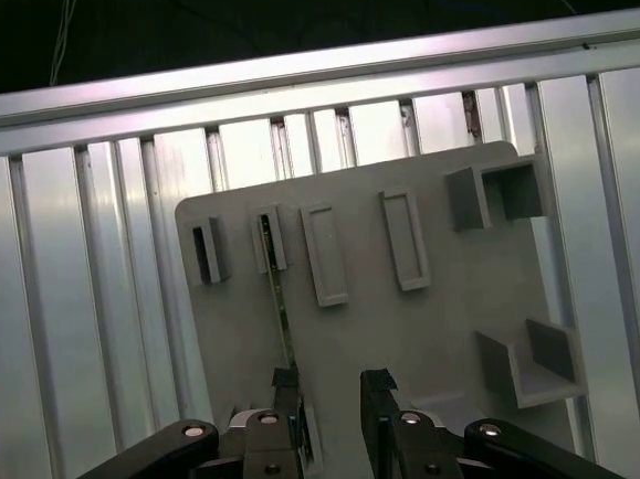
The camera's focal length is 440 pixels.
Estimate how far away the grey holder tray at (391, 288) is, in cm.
26.2
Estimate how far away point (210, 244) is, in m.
0.236
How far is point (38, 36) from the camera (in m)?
1.087
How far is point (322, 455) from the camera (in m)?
0.252
